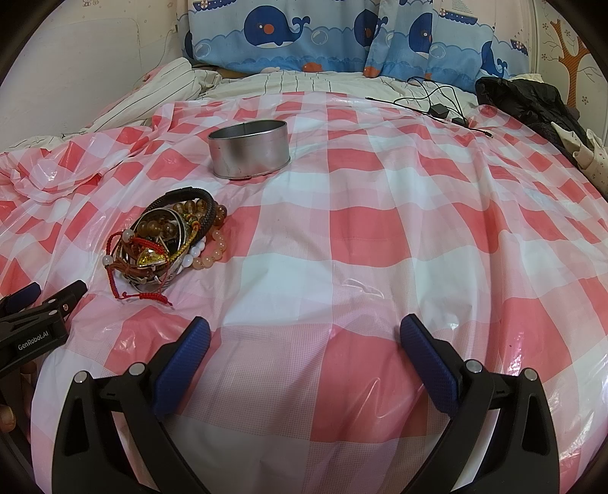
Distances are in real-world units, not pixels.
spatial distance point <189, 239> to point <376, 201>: 0.146 m
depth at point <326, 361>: 0.096 m
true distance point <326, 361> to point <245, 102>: 0.615 m
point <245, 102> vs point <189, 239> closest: Point <189, 239>
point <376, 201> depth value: 0.184 m
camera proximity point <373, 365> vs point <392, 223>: Point <373, 365>
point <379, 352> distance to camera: 0.100 m
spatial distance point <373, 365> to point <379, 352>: 0.008 m
